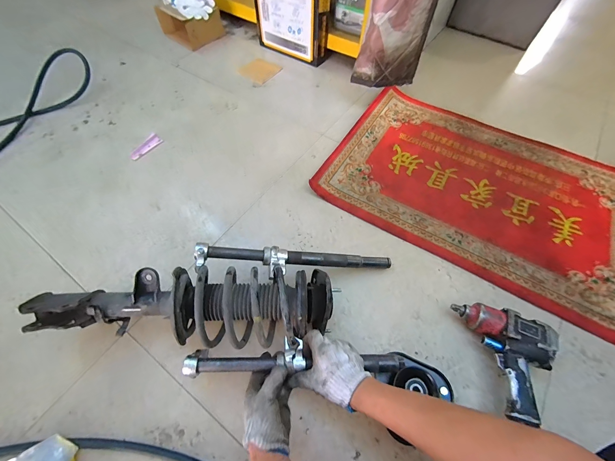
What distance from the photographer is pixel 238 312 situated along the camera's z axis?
52.5 cm

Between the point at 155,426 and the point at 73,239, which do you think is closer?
the point at 155,426

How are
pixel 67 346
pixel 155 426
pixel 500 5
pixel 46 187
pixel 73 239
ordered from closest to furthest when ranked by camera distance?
pixel 155 426
pixel 67 346
pixel 73 239
pixel 46 187
pixel 500 5

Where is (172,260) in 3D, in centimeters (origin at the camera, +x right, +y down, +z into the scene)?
(-35.6, 8.0, 69.5)

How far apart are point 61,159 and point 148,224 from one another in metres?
0.470

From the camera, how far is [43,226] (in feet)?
2.459

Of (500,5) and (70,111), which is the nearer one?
(70,111)

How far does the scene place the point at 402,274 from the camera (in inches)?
26.19

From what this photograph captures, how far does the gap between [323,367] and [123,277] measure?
548 millimetres

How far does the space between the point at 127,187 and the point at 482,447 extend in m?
0.974

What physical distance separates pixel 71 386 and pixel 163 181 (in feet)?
1.796

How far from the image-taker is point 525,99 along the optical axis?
1137 millimetres

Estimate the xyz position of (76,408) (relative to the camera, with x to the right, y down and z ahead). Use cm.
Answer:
(-46.9, 36.2, 53.4)

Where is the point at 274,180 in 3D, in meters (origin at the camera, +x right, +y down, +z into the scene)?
(-0.104, -0.159, 0.831)

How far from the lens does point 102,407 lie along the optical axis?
0.532 metres

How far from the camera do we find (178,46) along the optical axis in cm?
126.9

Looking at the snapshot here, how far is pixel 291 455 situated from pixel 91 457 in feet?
1.204

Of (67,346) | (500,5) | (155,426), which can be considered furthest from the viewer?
(500,5)

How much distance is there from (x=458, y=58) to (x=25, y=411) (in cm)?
185.8

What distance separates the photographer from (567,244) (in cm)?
71.2

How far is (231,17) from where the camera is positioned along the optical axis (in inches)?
54.05

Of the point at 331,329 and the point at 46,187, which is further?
the point at 46,187

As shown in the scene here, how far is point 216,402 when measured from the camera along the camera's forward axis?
532 millimetres
